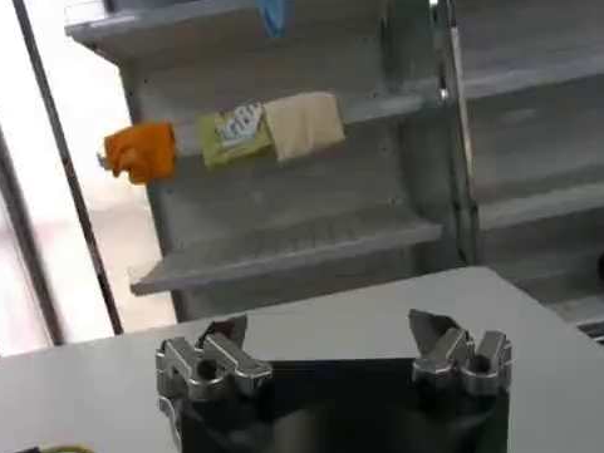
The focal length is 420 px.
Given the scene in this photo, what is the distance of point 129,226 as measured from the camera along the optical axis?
1.77 m

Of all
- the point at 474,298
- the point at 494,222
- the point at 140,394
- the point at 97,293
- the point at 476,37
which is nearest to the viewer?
the point at 140,394

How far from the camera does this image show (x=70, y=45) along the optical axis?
5.408ft

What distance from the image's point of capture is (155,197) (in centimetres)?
152.7

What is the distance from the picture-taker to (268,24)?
1094 millimetres

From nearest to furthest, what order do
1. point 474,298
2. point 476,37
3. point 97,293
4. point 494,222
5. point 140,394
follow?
point 140,394 → point 474,298 → point 494,222 → point 476,37 → point 97,293

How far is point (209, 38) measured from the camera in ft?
4.35

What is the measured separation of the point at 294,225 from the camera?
4.961 feet

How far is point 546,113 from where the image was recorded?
1.45m

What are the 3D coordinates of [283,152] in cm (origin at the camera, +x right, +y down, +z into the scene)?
(-4.9, -19.6, 111.3)

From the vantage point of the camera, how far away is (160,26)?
1148 millimetres

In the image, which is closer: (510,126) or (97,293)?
(510,126)

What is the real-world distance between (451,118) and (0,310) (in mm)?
2059

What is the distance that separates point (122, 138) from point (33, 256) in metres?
1.06

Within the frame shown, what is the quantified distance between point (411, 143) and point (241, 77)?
0.63 metres

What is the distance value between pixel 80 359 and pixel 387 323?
1.439 ft

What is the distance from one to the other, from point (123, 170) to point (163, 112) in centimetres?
44.2

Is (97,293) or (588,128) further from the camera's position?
(97,293)

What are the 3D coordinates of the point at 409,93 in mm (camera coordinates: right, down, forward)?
(299, -367, 1143)

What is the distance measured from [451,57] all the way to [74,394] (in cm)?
98.0

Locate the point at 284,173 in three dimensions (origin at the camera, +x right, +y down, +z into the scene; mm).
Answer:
(-62, -188, 1505)

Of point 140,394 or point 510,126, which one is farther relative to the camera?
point 510,126

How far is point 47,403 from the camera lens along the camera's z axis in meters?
0.49
